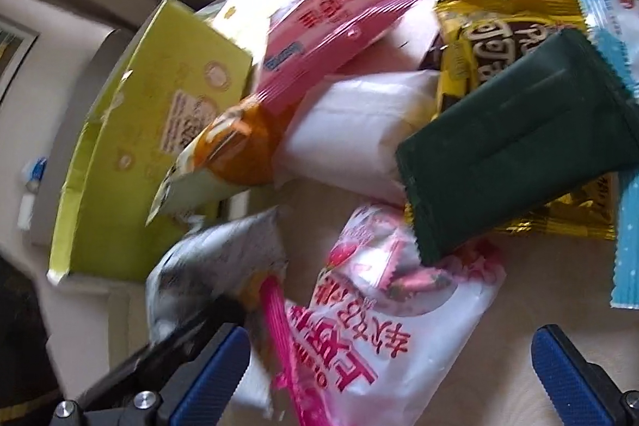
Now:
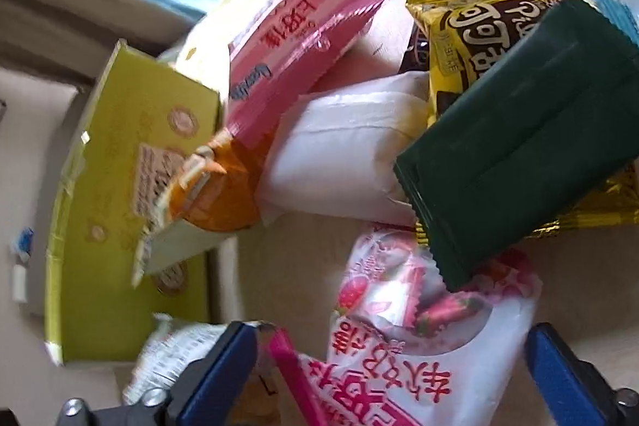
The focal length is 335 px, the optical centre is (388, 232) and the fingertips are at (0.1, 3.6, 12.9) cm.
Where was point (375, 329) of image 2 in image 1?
[354, 286]
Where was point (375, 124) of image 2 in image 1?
[386, 112]
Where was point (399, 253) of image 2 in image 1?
[388, 226]
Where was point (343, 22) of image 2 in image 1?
[374, 16]
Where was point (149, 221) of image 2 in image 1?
[172, 166]
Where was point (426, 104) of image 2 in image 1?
[433, 102]
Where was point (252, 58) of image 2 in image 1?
[288, 35]
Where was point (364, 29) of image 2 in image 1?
[394, 24]
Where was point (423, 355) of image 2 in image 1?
[390, 315]
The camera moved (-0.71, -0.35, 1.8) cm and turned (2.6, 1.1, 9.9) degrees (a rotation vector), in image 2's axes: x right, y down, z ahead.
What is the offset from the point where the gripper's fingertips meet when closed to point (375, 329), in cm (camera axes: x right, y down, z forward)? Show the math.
In image 1: (354, 286)
Lens distortion: small
Without the rotation = (354, 286) rotated by (-2.6, -1.1, -9.9) degrees = (358, 307)
Disparity in y = 307 − 329 = -22 px
Pixels from centre = 307 − 232 = 75 px
Depth = (focal length × move down − pixels from centre × move ahead) / disparity = (335 × (-0.35) − 75 × 1.8) / (-22) = (-117.25 − 135) / (-22) = -252.25 / (-22) = 11.5 cm
Right of the camera = (x − centre x) × depth / focal length = (375 − 388) × 11.5 / 335 = -0.4 cm
Down from the camera = (y − centre y) × depth / focal length = (329 − 232) × 11.5 / 335 = 3.3 cm
Offset = (right, down, depth) − fingertips = (-0.4, 3.3, 11.5) − (0.1, 3.6, 12.9) = (-0.5, -0.3, -1.4) cm
Would closing now pinch that exact spot? yes
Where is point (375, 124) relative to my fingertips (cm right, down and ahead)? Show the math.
In image 1: (386, 112)
Lens distortion: small
Without the rotation = (386, 112) rotated by (-2.6, -1.1, -9.9) degrees = (361, 131)
Disparity in x = 361 − 375 = -14 px
Pixels from centre = 361 − 388 = -27 px
Depth = (focal length × move right − pixels from centre × move ahead) / disparity = (335 × (-0.71) − (-27) × 1.8) / (-14) = (-237.85 − (-48.6)) / (-14) = -189.25 / (-14) = 13.5 cm
Right of the camera ≈ -0.6 cm
Down from the camera ≈ -4.5 cm
Offset = (right, down, depth) − fingertips = (-0.6, -4.5, 13.5) − (0.1, 3.6, 12.9) = (-0.7, -8.1, 0.6) cm
Would closing now pinch that exact spot? no
